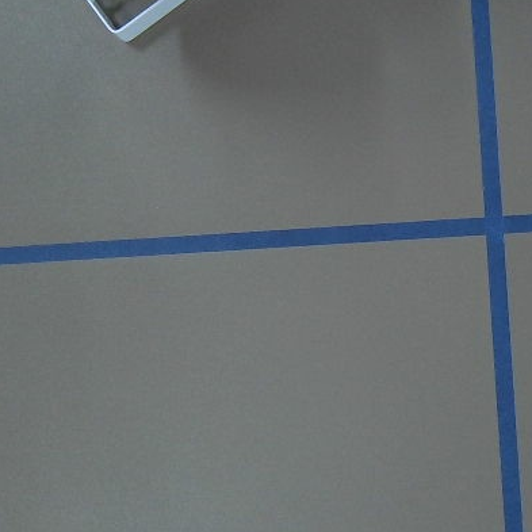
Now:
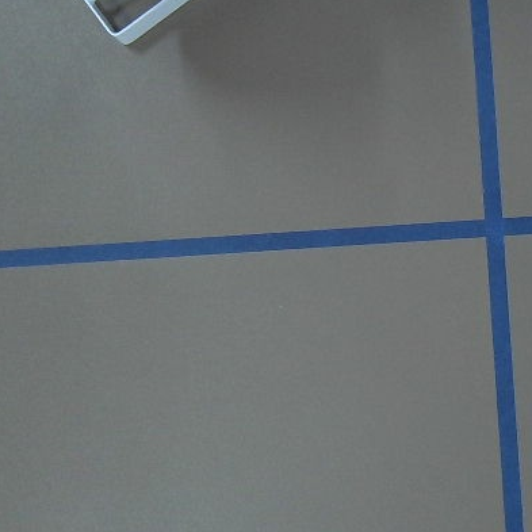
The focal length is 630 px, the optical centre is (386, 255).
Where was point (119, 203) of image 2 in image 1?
[119, 200]
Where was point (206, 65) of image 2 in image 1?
[206, 62]
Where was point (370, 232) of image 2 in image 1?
[369, 229]
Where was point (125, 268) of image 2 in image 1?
[124, 265]
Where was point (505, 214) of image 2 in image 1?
[505, 212]
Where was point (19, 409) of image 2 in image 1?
[18, 406]
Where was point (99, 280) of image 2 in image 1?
[98, 277]
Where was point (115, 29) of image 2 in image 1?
[116, 26]
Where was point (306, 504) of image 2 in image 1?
[305, 501]
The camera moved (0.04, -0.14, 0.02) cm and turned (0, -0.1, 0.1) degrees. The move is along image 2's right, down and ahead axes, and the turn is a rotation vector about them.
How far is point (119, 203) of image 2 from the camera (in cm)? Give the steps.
Same point in image 1: (119, 200)
Lens distortion: small
Without the rotation = (119, 200) rotated by (0, 0.1, -0.1) degrees = (120, 201)
Disparity in y = 201 − 203 = -2 px, too small to triangulate
Depth ≈ 35.9 cm
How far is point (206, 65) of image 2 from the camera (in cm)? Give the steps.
Same point in image 1: (206, 62)
Lens distortion: small
Without the rotation = (206, 62) rotated by (0, 0.1, -0.1) degrees = (207, 62)
Disparity in y = 62 − 65 = -3 px, too small to triangulate
Depth ≈ 35.9 cm
